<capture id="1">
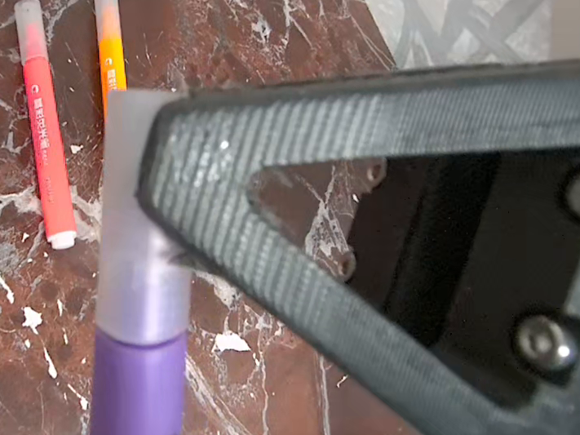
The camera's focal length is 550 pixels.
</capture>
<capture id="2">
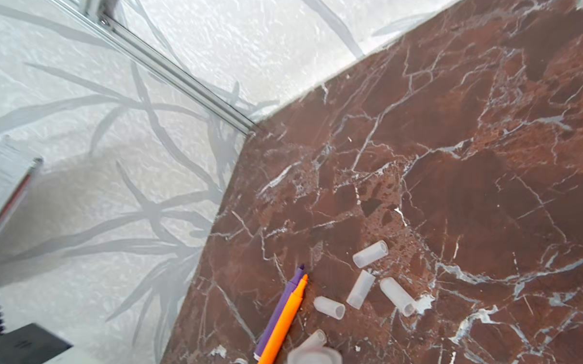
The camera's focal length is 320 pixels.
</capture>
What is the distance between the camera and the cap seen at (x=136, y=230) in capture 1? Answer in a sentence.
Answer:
The distance between the camera and the cap seen at (x=136, y=230) in capture 1 comes out to 77 millimetres.
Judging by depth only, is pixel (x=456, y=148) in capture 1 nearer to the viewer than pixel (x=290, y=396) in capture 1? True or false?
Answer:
true
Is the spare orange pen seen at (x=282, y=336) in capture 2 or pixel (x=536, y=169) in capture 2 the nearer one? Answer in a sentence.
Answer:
Measured from the camera, the closer of the spare orange pen seen at (x=282, y=336) in capture 2 and pixel (x=536, y=169) in capture 2 is pixel (x=536, y=169) in capture 2.
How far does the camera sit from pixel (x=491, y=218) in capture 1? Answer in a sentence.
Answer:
In camera coordinates, pixel (x=491, y=218) in capture 1 has a depth of 104 millimetres.
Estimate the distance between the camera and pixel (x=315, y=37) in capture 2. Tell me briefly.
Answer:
Pixel (x=315, y=37) in capture 2 is at a depth of 605 millimetres.
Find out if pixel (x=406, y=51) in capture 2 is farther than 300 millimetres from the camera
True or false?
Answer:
true
